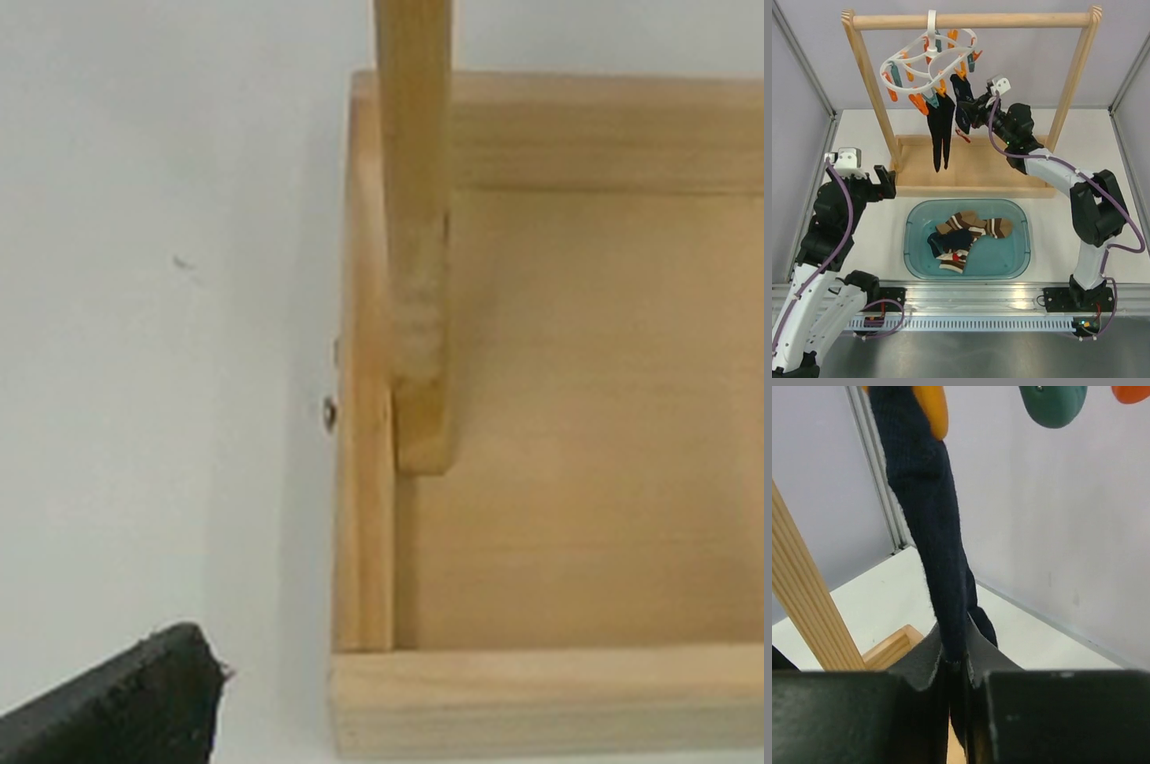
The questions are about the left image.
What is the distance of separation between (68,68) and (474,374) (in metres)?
0.21

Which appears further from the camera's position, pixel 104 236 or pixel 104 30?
pixel 104 30

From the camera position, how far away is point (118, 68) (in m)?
0.58

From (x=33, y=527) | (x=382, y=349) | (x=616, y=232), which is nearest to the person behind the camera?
(x=382, y=349)

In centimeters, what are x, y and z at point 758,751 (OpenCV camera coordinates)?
(11.7, 11.6, 42.0)

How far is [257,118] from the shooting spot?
1.864 feet

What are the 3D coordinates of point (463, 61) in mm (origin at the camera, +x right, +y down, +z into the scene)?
(35, -131, 584)

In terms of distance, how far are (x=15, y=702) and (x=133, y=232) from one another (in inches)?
7.13

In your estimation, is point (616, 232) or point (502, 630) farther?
point (616, 232)

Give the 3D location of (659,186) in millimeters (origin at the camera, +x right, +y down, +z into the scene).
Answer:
(107, -76, 533)

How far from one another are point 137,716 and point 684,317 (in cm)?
40.0

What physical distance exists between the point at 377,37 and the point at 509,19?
300 millimetres

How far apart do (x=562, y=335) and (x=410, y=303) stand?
125mm

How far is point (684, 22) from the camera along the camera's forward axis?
0.60 metres

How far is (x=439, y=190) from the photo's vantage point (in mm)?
351

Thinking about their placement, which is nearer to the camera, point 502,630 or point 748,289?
point 502,630

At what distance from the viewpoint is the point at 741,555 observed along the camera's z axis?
0.45 meters

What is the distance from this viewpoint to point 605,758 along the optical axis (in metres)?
0.42

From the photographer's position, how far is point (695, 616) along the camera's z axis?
442mm

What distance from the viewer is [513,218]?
1.744ft

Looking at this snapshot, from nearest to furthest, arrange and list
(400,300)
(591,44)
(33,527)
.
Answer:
1. (400,300)
2. (33,527)
3. (591,44)

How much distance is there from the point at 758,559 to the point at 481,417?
107mm

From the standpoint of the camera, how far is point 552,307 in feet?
1.67
